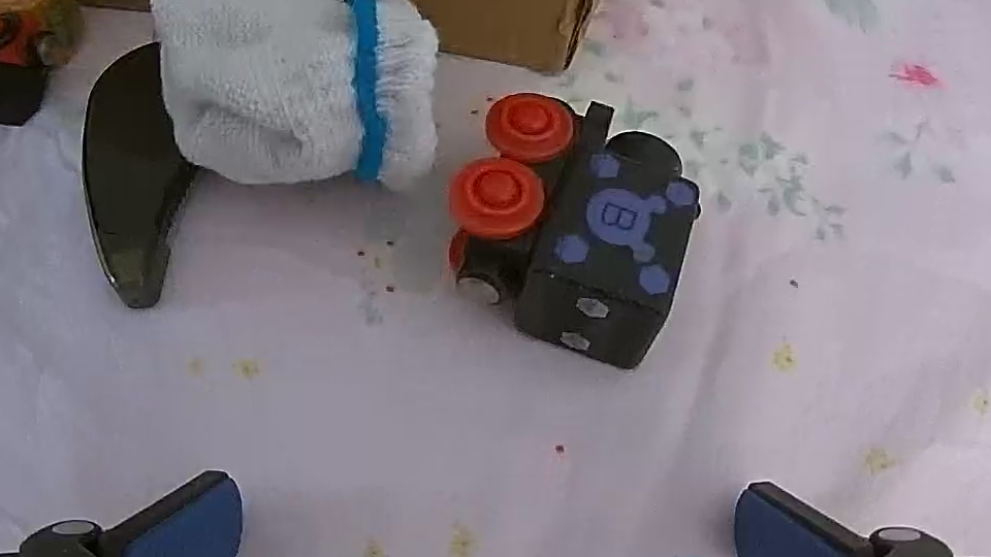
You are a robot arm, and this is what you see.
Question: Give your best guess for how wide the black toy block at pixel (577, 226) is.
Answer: 0.048 m

